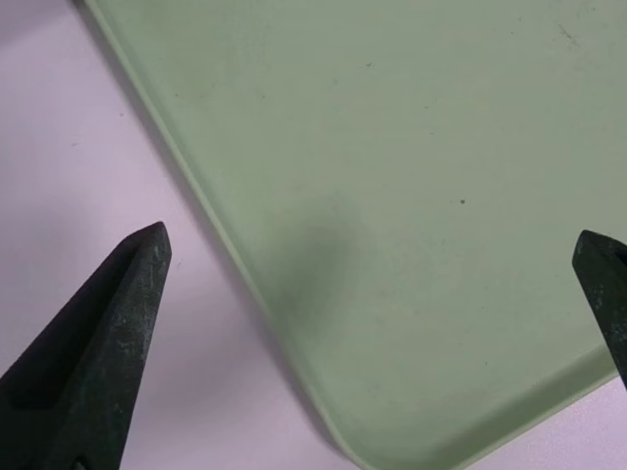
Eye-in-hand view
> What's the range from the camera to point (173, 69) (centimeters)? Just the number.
21
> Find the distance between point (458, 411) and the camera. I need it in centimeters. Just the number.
21
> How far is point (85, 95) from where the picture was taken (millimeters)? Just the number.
215
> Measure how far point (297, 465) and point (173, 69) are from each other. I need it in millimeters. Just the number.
161
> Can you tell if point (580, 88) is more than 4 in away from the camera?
Yes.
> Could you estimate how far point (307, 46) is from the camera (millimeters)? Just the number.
216
